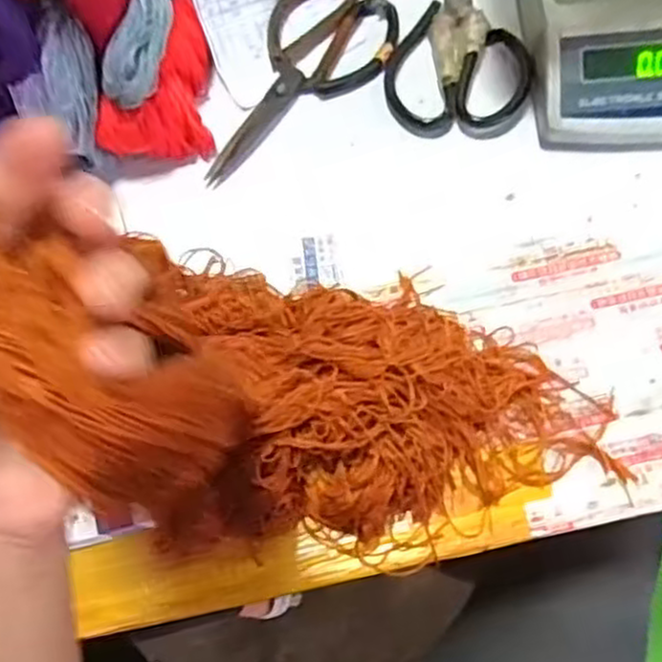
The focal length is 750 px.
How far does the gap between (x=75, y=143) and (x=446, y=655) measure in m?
0.492

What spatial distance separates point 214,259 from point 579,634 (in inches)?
15.80

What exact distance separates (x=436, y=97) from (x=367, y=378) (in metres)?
0.260

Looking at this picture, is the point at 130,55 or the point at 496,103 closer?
the point at 130,55

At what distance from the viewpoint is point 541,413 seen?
1.664ft

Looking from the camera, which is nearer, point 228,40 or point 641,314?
point 641,314

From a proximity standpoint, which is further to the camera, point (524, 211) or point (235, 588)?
point (524, 211)

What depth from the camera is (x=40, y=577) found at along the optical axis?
26.6 cm

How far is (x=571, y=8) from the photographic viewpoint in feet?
1.885

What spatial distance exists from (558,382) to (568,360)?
18mm

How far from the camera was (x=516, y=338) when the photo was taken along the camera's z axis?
1.747ft

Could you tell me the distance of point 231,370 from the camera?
455 millimetres

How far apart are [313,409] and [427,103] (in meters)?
0.282

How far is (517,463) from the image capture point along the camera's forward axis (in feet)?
1.630

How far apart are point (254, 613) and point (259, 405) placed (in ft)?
2.165

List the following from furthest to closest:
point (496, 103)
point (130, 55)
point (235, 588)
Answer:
point (496, 103) > point (130, 55) > point (235, 588)

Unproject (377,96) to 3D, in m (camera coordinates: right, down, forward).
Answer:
(0.037, -0.176, 0.614)

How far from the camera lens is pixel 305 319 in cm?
51.5

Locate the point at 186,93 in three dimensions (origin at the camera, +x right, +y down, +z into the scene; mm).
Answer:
(-106, -170, 587)

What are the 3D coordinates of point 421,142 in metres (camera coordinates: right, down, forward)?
(0.070, -0.139, 0.601)

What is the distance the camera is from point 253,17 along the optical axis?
2.100 feet

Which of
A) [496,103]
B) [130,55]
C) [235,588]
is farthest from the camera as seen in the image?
[496,103]

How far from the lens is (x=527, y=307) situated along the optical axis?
54.2 centimetres
